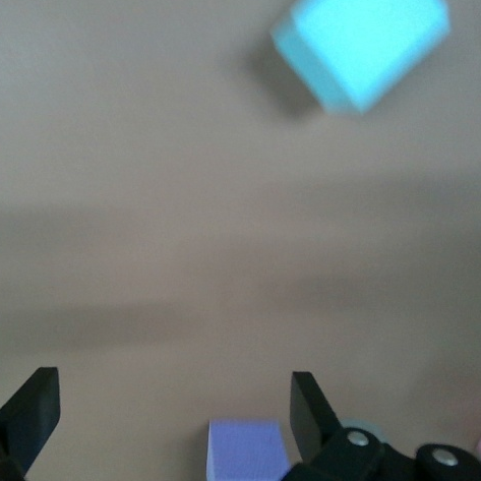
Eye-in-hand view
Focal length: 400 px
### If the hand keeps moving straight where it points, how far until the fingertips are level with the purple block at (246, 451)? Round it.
About 14 cm.

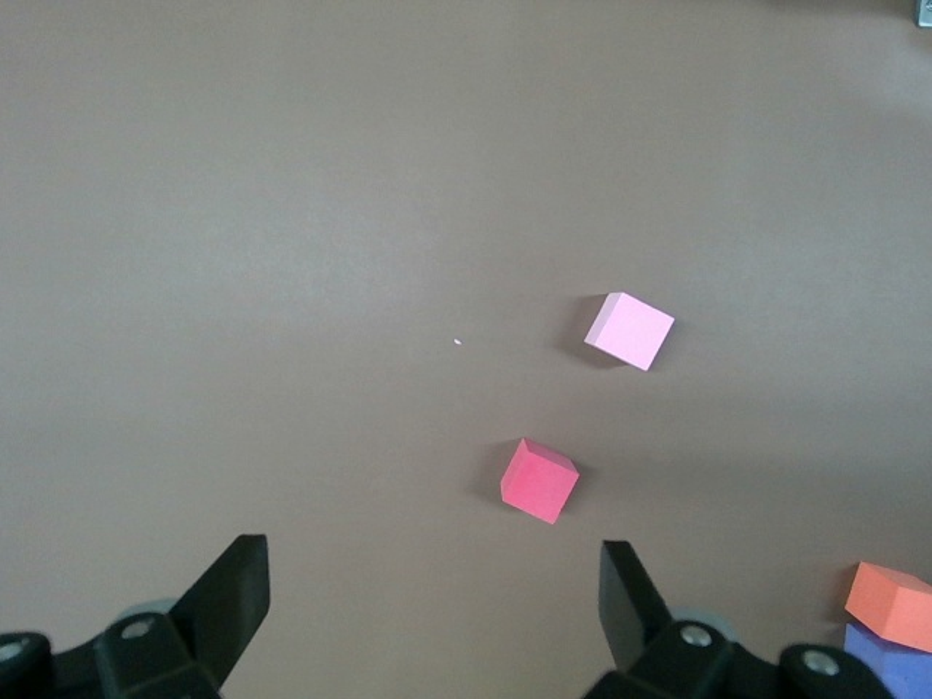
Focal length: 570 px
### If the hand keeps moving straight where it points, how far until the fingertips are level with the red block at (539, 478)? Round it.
About 41 cm.

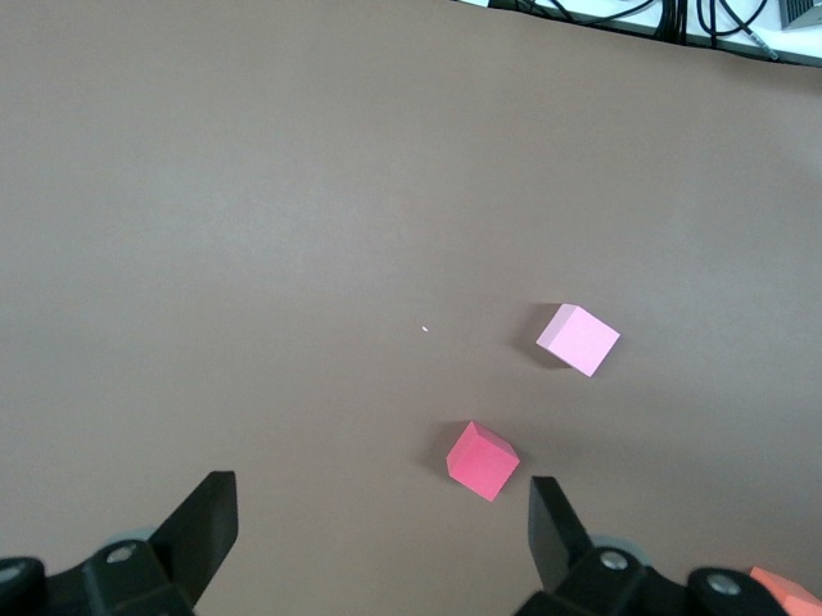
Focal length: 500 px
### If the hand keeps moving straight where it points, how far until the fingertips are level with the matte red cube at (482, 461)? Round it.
About 40 cm.

